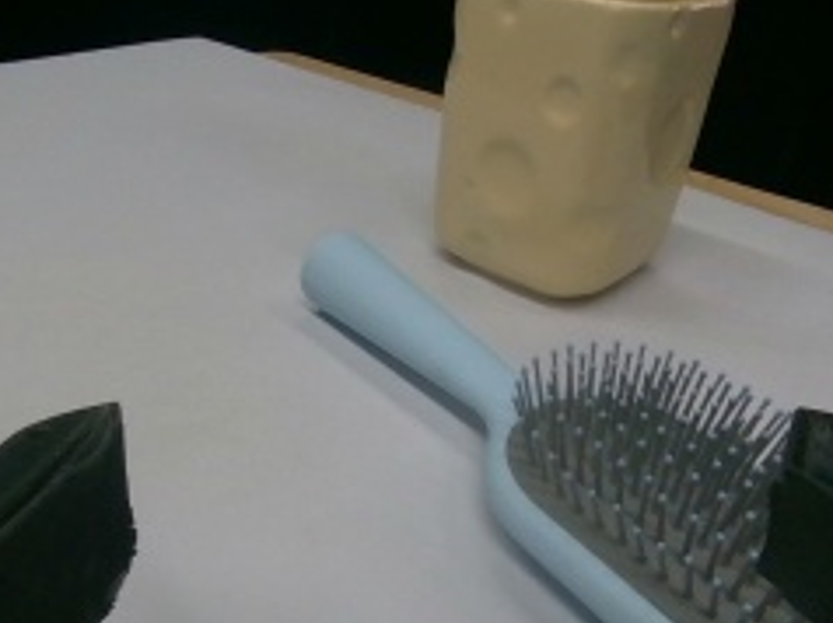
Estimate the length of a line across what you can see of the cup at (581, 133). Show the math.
Real size ≈ 9.7 cm
Edge pixels: (445, 114), (691, 149)
Apparent size = √((691 − 445)² + (149 − 114)²) = 248 px
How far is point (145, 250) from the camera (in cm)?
32.6
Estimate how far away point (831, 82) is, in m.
1.538
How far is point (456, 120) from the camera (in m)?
0.297
